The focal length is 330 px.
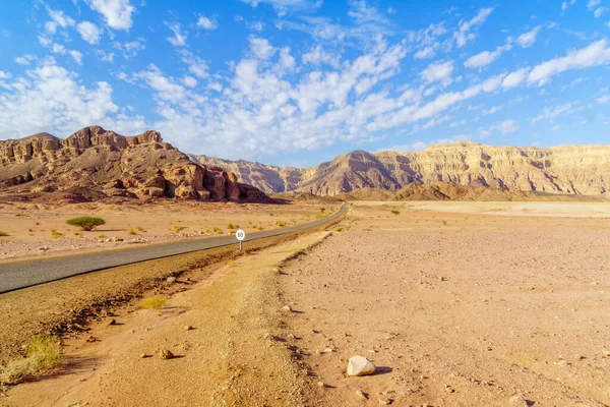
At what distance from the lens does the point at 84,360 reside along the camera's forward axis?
5605mm

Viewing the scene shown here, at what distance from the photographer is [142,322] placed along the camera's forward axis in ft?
24.5

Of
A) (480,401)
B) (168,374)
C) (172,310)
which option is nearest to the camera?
(480,401)

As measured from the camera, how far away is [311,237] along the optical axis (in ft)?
86.5

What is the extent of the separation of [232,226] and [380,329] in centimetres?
3540

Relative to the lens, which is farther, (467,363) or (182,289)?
(182,289)

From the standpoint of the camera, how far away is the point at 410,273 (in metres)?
12.0

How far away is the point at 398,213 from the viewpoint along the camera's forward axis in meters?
65.8

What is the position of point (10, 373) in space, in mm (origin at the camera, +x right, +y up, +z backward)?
(-4272, -2472, -4859)

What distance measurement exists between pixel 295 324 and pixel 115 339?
3542 mm

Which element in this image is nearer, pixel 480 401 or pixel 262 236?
pixel 480 401

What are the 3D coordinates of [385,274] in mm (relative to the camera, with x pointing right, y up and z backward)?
(2867, -2506, -11875)

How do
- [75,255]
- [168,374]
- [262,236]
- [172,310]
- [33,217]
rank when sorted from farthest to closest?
[33,217]
[262,236]
[75,255]
[172,310]
[168,374]

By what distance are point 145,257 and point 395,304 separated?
13.2 meters

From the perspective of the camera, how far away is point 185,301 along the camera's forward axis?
360 inches

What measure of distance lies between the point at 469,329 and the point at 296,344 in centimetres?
338

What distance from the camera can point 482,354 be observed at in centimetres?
528

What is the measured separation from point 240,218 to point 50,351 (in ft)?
182

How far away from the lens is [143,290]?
34.2 feet

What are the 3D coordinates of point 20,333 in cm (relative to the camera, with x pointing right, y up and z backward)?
(-562, -256, -662)

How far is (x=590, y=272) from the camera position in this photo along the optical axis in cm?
1157

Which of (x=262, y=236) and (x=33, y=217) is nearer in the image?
(x=262, y=236)

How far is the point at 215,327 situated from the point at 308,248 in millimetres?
12428
